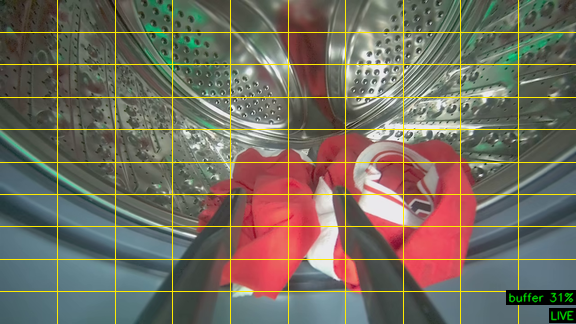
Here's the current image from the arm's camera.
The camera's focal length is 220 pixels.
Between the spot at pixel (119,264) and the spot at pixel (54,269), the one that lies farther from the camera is the spot at pixel (119,264).
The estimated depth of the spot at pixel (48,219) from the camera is 12.3 centimeters.
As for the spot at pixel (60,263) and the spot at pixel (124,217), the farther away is the spot at pixel (124,217).
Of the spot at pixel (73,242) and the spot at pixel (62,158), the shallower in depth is the spot at pixel (73,242).
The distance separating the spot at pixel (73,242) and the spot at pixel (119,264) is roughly 2.9 centimeters.
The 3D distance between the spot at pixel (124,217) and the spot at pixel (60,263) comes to 4.5 centimeters.
